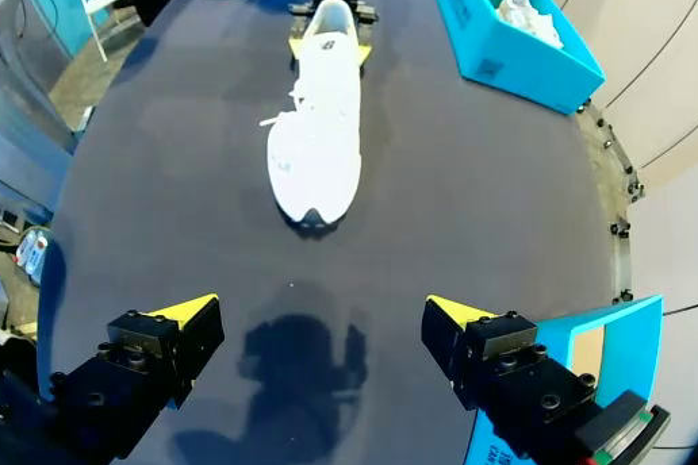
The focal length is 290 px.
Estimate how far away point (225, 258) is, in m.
0.304
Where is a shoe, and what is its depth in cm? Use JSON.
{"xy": [314, 158], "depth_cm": 26.8}
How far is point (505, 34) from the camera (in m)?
0.320
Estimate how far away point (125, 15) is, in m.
1.651
